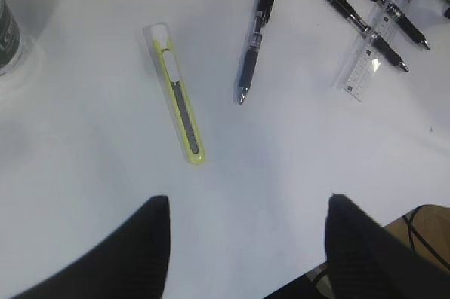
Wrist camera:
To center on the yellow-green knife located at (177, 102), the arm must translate left.
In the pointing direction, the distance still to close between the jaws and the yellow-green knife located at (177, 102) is 21 centimetres.
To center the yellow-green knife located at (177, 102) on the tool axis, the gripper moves 6 centimetres left and 3 centimetres down.
